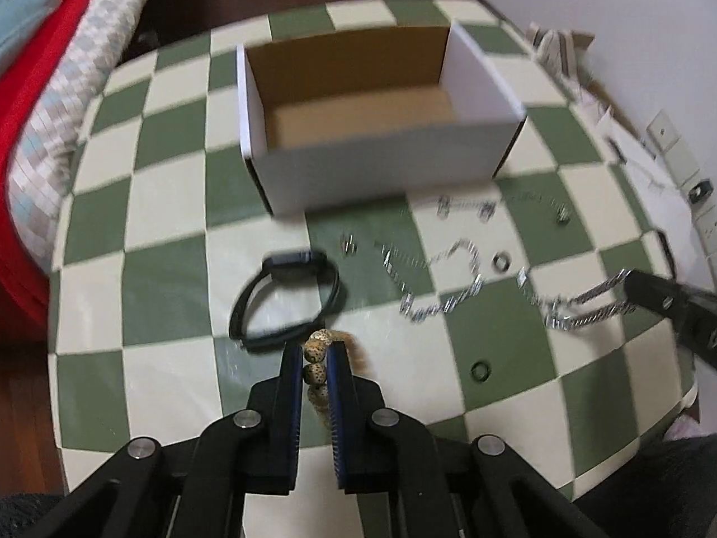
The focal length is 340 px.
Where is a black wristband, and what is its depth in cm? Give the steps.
Pixel: (298, 263)
Edge pixels: (252, 350), (322, 251)
Size in the image = √((322 - 252)² + (350 - 251)²) = 121 px
Real size ≈ 7.6 cm
Depth = focal length × real size / size in the image = 340 × 7.6 / 121 = 21.4 cm
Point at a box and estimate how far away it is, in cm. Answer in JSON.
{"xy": [376, 112], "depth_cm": 27.4}
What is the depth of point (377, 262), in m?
0.227
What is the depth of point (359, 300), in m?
0.219
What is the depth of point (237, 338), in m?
0.211
